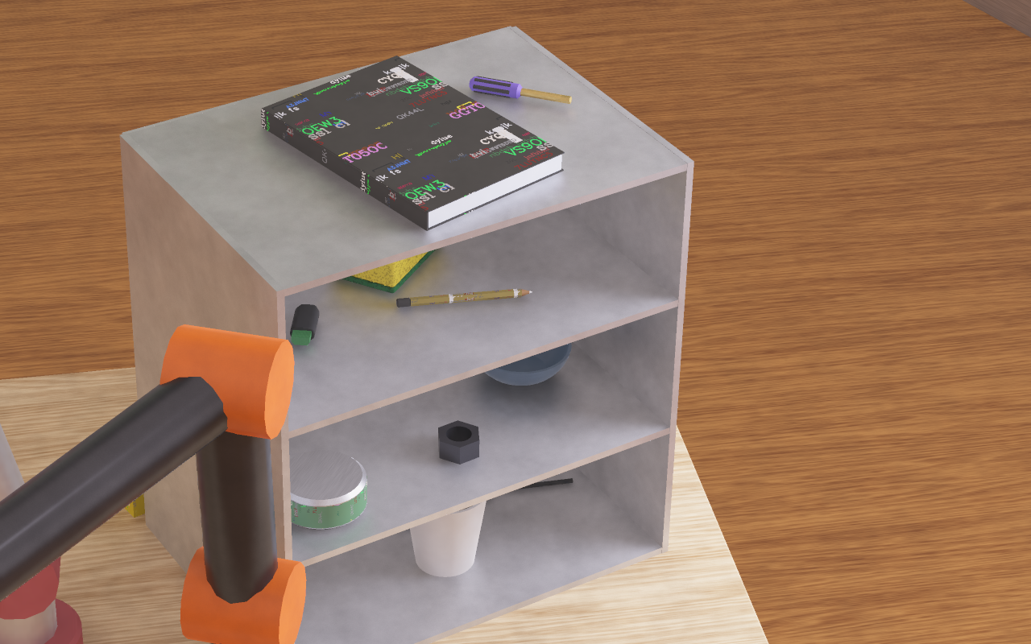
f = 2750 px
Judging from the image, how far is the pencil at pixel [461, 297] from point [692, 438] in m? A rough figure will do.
1.6 metres
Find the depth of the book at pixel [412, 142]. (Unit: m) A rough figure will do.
2.5 metres
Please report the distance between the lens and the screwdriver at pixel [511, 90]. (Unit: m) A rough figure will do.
2.6 metres
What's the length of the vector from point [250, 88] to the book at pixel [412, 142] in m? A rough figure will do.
2.6 metres
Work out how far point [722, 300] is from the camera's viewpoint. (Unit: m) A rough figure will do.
4.5 metres
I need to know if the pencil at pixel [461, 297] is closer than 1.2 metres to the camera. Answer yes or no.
no
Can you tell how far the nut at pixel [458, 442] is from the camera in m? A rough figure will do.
2.6 metres
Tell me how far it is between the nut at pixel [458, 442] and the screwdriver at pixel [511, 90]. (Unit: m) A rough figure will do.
0.3 metres
